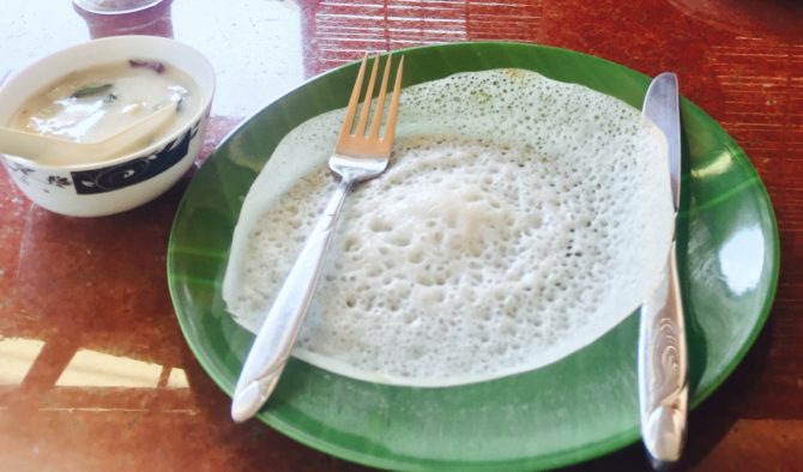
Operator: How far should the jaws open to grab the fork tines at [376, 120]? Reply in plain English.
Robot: Roughly 2 cm.
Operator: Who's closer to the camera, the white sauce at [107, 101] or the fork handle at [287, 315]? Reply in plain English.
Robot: The fork handle is the nearer one.
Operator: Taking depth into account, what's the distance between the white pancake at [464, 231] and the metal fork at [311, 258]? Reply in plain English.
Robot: roughly 7 cm
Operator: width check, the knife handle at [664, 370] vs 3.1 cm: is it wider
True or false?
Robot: False
